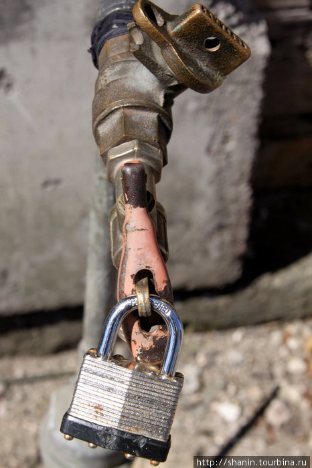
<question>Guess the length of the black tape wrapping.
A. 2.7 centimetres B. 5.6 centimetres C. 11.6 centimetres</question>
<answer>A. 2.7 centimetres</answer>
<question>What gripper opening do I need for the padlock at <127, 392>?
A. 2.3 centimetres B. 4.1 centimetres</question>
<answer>B. 4.1 centimetres</answer>
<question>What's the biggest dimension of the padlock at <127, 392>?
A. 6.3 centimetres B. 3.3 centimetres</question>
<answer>A. 6.3 centimetres</answer>
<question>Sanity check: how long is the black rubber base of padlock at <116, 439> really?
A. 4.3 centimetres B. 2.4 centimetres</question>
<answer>A. 4.3 centimetres</answer>
